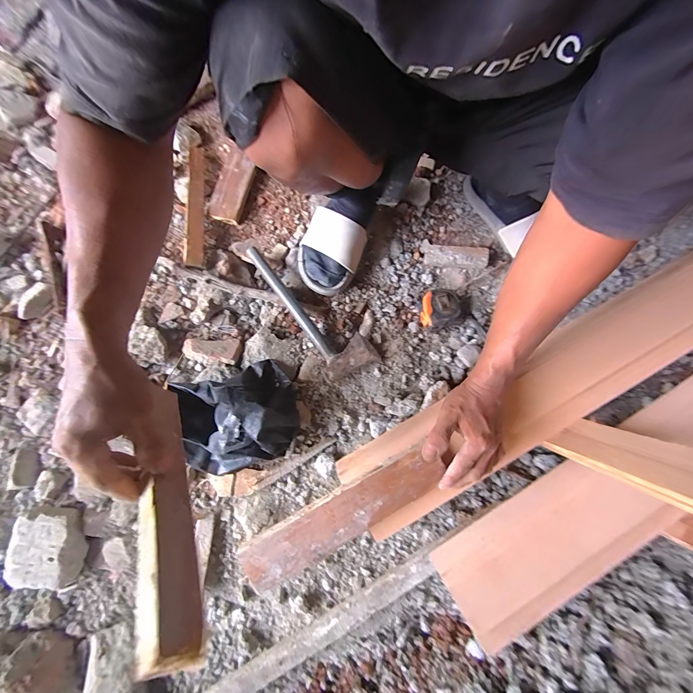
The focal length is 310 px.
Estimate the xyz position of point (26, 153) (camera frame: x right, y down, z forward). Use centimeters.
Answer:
(-64.5, -38.8, 63.2)

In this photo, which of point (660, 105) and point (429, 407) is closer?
point (660, 105)

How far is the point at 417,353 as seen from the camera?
53.7 cm

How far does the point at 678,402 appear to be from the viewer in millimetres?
418

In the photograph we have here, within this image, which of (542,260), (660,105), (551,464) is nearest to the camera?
(660,105)

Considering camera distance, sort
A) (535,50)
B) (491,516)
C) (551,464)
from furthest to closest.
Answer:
(551,464), (491,516), (535,50)

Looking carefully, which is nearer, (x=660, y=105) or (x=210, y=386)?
(x=660, y=105)

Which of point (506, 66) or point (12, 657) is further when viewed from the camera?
point (12, 657)

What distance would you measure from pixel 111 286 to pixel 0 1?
3.558ft

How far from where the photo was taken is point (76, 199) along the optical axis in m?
0.25

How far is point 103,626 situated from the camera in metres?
0.47

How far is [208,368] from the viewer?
1.650 ft

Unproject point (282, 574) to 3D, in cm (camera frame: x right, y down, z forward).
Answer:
(-7.7, 27.4, 37.7)

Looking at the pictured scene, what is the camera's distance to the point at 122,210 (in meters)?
0.27

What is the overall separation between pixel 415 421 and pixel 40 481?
565 millimetres

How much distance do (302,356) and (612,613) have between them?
560mm

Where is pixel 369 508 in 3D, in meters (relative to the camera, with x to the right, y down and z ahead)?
(0.028, 0.198, 0.384)

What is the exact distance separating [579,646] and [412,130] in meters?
0.66

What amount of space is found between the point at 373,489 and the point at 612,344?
0.39m

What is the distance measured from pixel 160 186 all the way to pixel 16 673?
668mm

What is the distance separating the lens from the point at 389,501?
38.7cm

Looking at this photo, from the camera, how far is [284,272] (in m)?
0.58

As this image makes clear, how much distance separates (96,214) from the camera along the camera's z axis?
0.838ft
